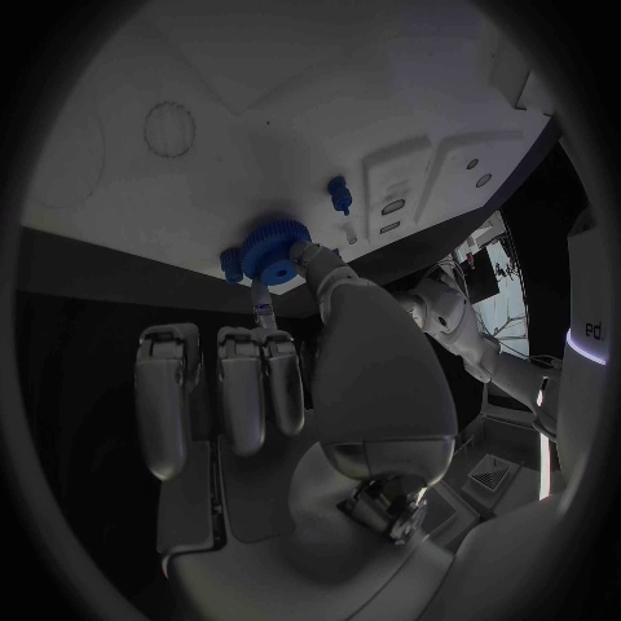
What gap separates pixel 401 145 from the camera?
8.7 centimetres

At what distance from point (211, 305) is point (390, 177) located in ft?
0.833

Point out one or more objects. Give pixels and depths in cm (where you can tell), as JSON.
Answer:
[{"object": "board", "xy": [247, 117]}, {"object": "gear", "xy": [274, 250], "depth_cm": 13.7}, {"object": "small blue peg", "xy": [339, 194], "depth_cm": 11.0}]

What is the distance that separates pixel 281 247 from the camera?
137 mm

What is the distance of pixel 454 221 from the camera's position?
226 millimetres

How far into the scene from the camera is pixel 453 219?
21.6 centimetres

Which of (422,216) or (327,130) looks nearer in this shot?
(327,130)

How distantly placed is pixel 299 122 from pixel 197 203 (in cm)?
7.0

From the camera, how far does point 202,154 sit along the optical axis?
63mm

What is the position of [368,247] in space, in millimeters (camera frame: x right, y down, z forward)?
(92, -74, 244)

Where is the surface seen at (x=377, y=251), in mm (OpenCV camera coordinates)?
(119, -78, 272)

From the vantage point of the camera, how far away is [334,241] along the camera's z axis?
0.199 metres

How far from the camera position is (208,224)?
0.106 metres

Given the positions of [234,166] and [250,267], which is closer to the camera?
[234,166]

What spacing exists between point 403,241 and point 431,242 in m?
0.113

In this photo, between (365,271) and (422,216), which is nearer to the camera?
(422,216)

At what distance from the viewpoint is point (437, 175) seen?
11.1 cm

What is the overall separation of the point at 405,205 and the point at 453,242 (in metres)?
0.349
